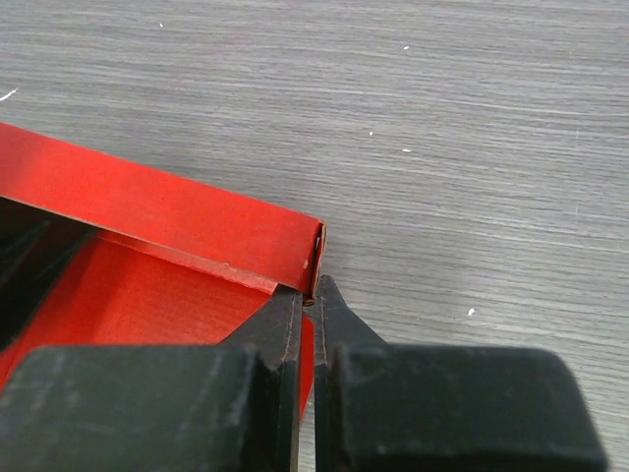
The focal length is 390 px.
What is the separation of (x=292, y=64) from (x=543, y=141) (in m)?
0.147

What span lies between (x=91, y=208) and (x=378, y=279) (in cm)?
13.2

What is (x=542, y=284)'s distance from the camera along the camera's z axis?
0.619 ft

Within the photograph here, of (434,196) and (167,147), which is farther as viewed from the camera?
(167,147)

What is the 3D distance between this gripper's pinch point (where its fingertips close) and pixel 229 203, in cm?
4.7

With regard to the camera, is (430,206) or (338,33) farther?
(338,33)

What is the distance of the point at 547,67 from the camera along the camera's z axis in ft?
0.695

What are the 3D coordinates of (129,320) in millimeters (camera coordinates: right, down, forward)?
(-93, 42, 191)

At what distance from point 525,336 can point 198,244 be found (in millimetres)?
160

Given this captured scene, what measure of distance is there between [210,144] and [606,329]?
0.226 meters

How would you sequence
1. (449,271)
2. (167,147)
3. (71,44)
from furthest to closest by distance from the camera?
(71,44)
(167,147)
(449,271)

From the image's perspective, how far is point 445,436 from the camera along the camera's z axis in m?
0.030

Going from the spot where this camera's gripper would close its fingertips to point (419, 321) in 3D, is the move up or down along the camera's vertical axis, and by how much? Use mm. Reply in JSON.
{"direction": "down", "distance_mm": 24}

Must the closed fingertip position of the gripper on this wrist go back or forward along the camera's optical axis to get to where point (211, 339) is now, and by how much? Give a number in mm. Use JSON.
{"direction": "forward", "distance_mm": 38}

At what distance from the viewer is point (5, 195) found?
12.0 centimetres

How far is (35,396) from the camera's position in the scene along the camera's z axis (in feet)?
0.104

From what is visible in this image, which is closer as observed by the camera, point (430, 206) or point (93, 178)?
point (93, 178)

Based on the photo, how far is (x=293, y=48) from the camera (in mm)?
229

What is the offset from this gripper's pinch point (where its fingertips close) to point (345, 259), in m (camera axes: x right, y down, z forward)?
(0.018, -0.006, 0.051)

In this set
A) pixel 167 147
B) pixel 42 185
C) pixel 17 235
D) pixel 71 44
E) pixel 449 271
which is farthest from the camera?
pixel 71 44

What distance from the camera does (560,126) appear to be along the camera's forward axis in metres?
0.204

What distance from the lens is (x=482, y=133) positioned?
208 millimetres

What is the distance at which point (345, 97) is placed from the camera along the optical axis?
0.721 feet

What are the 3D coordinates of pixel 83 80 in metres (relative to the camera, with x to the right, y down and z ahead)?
(-0.147, -0.098, 0.239)

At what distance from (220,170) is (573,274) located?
19.2 cm

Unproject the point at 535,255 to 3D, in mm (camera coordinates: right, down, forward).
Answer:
(110, 10, 192)

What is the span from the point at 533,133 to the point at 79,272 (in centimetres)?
25.0
